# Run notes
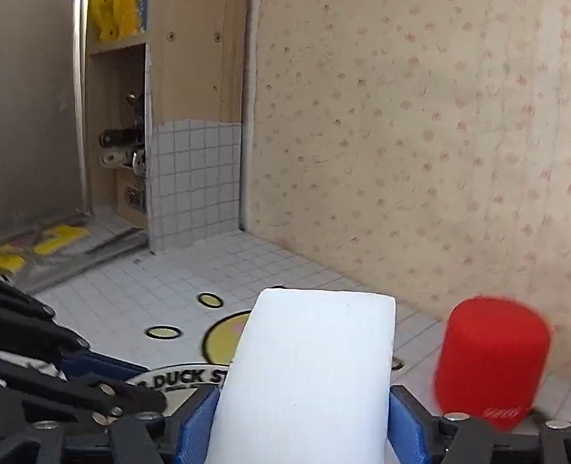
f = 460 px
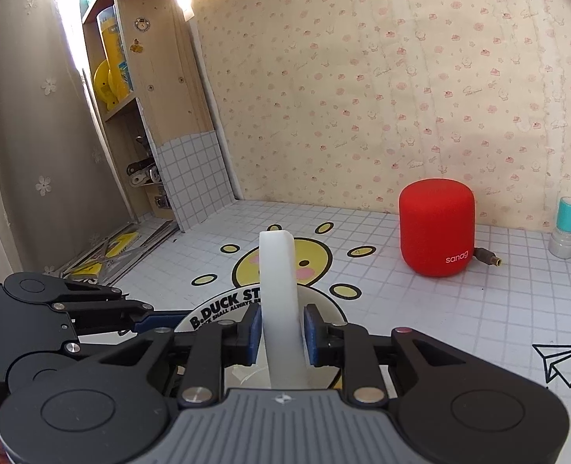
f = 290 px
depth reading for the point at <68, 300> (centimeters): 13.4
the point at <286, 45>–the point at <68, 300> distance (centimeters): 38.7
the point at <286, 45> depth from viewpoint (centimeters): 34.6
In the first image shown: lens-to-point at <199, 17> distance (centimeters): 54.7
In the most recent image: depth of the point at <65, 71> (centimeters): 38.5
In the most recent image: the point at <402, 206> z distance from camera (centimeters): 25.7
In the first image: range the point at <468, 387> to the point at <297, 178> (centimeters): 31.0
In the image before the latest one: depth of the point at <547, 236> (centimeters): 33.4
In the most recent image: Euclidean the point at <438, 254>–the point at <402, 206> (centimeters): 5.5
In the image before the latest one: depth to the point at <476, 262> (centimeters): 39.2
